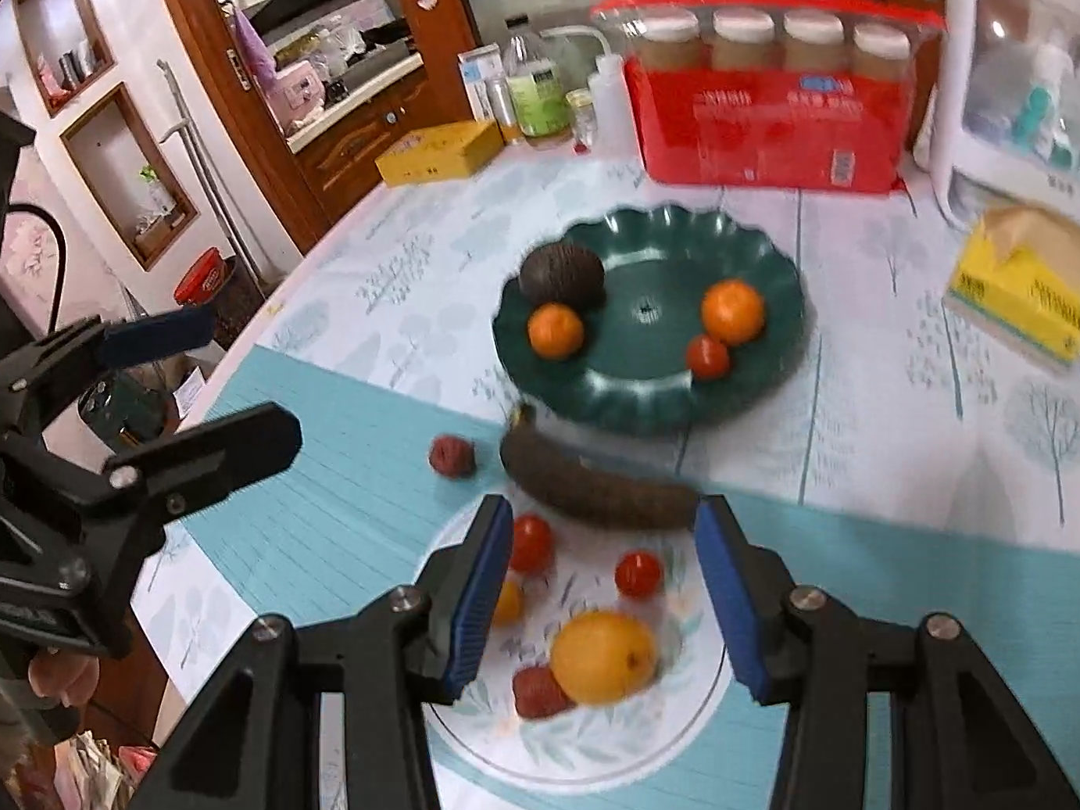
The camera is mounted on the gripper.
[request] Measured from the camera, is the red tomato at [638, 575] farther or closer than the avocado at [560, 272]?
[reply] closer
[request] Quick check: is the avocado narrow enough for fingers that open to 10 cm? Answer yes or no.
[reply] yes
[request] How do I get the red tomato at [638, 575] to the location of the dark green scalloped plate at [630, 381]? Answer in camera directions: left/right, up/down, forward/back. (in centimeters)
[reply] 0.0 cm to the left, then 10.3 cm up, then 9.8 cm forward
